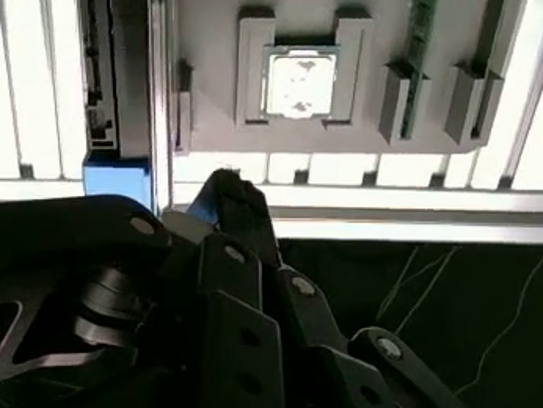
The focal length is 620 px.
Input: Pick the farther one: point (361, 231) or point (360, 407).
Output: point (361, 231)
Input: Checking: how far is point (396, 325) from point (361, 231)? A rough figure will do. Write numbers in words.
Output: one hundred eighteen centimetres
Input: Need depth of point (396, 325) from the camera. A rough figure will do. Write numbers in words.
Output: one hundred fifty-one centimetres
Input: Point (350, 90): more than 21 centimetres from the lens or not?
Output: yes
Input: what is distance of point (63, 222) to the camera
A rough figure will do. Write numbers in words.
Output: ten centimetres
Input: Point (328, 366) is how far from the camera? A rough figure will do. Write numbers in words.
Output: ten centimetres
